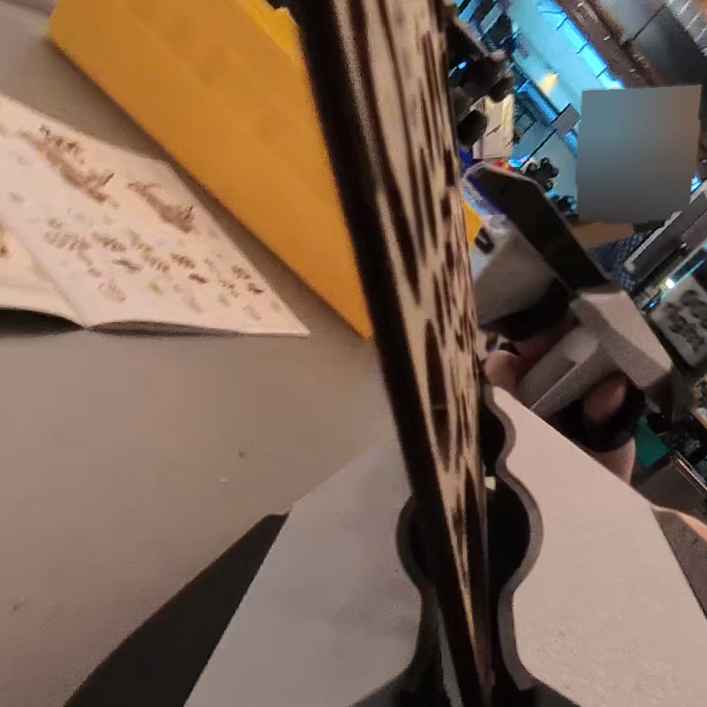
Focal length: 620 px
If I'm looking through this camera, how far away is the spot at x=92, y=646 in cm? 16.2 cm.
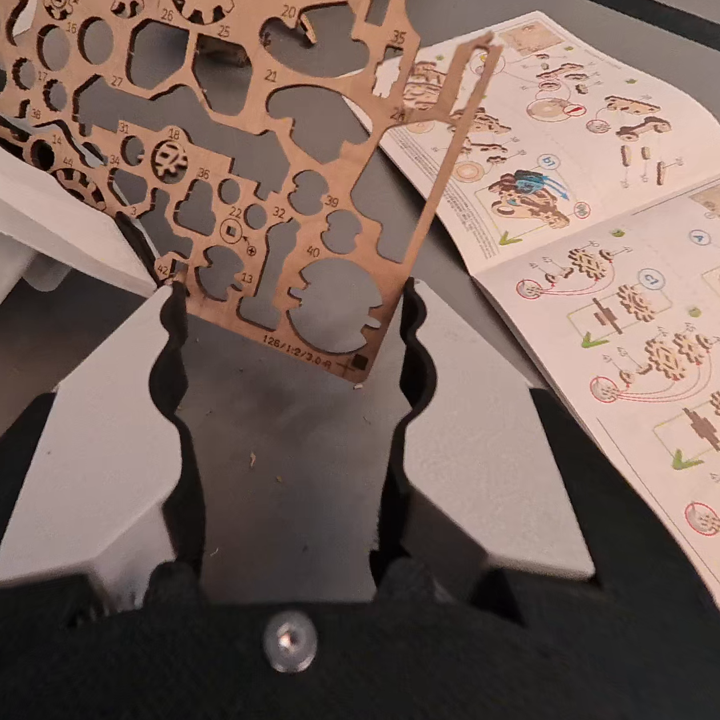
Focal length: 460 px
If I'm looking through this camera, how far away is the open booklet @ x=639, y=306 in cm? 20.0 cm.
